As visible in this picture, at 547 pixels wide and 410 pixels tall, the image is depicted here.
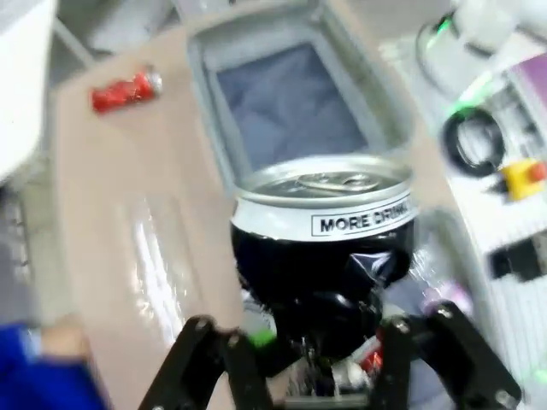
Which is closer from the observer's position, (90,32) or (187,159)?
(187,159)

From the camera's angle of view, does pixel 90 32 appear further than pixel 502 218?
Yes

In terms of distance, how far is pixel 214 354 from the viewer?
10.6 cm

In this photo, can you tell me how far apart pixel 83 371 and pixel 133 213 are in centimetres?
27.6

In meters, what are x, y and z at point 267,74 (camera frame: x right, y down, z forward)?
(-0.010, -0.204, 0.439)

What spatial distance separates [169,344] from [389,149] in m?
0.40

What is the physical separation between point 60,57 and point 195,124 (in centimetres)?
202.2

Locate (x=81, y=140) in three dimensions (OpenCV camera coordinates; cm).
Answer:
(-32.8, -11.8, 45.2)

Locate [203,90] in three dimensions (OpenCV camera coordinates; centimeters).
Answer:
(-8.9, -15.2, 37.1)

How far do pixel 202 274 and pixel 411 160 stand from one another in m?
0.33

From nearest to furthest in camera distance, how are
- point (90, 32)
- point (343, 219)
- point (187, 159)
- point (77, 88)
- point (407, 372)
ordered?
point (407, 372) → point (343, 219) → point (187, 159) → point (77, 88) → point (90, 32)

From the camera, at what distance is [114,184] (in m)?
0.43

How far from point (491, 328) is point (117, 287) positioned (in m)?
0.49

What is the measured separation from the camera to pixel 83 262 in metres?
0.41

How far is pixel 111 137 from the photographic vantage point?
447mm

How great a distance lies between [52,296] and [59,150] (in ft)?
4.00

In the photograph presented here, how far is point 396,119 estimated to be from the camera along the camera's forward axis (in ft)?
1.12

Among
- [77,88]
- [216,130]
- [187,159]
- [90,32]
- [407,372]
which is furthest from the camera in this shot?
[90,32]

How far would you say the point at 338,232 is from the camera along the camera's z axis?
0.10m

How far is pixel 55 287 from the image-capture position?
4.131 ft

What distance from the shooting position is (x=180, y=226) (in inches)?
16.13

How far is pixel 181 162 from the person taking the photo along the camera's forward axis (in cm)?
42.8

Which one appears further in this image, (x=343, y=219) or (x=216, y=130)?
(x=216, y=130)
